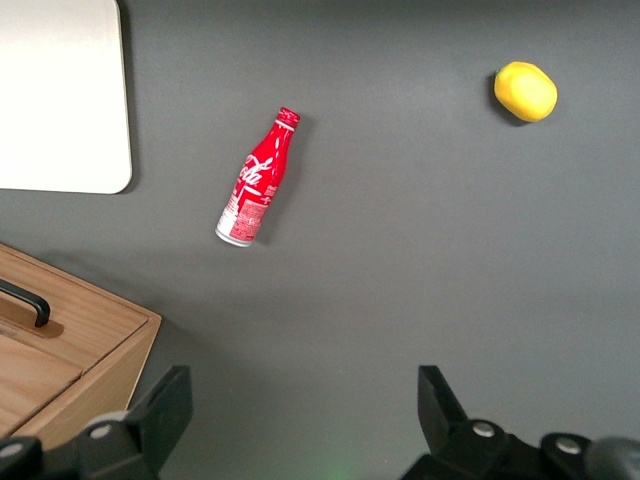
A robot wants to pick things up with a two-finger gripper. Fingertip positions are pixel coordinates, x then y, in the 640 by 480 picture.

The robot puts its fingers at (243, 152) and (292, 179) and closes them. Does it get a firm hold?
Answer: Yes

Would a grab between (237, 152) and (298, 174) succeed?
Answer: Yes

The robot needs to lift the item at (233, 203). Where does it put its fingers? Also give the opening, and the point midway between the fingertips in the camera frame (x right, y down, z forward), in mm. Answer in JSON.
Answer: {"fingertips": [[237, 165], [285, 190]], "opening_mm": 72, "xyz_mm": [-84, -84, 520]}

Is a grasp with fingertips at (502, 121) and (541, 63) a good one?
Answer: Yes

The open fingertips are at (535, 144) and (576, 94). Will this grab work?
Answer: No

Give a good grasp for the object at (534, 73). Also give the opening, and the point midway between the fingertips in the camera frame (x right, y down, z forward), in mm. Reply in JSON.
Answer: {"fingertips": [[502, 119], [541, 66]], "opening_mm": 75, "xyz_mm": [249, -186, 482]}

